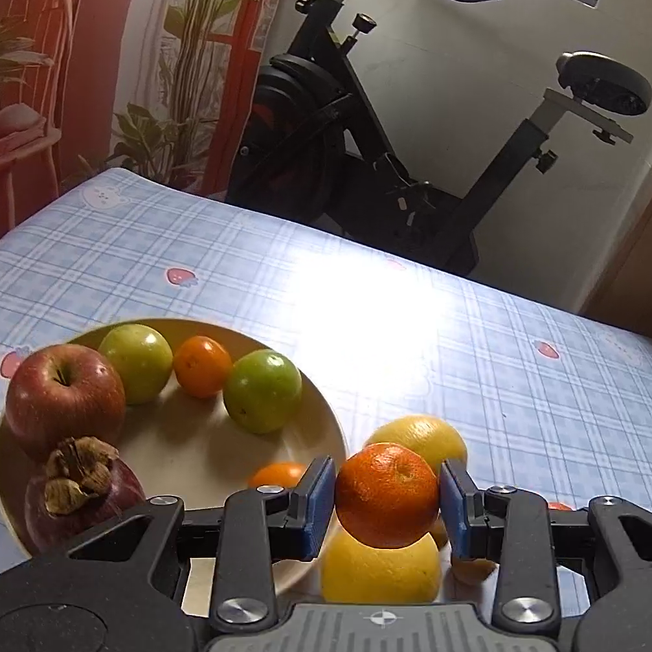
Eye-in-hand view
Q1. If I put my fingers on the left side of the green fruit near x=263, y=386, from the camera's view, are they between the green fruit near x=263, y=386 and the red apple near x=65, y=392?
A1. Yes

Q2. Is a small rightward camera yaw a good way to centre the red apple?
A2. No

